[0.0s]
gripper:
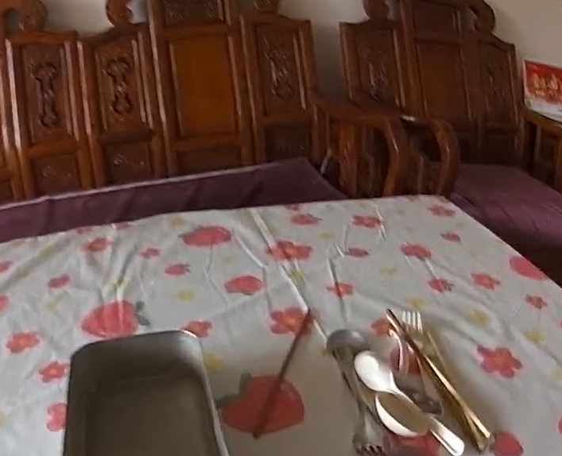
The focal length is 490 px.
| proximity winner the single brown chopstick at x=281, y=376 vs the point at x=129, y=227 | the single brown chopstick at x=281, y=376 |
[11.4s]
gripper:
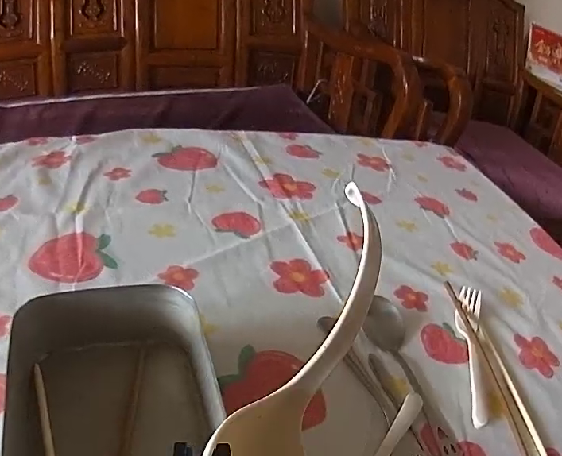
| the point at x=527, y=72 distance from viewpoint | 154.3 centimeters |
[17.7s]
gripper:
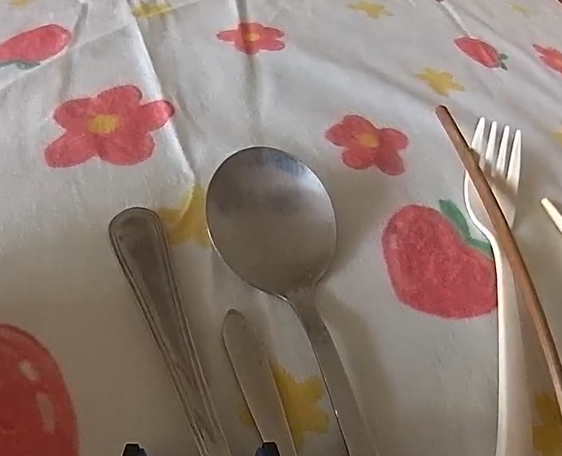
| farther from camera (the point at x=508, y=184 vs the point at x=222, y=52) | the point at x=222, y=52 |
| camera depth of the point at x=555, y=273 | 17.5 centimeters |
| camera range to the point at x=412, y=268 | 16.6 centimeters |
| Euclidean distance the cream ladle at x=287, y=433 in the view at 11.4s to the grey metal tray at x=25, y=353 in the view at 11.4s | 22.8 centimeters |
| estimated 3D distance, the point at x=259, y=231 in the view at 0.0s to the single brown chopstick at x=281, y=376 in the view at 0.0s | 34.4 centimeters |
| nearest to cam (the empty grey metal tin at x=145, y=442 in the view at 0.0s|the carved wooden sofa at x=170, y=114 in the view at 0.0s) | the empty grey metal tin |
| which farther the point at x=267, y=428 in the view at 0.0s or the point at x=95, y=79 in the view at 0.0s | the point at x=95, y=79 in the view at 0.0s |
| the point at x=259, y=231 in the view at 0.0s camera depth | 78.1 centimeters |
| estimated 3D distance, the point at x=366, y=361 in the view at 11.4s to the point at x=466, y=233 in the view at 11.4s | 29.3 centimeters |
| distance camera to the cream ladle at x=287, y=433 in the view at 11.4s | 13.3 centimeters |
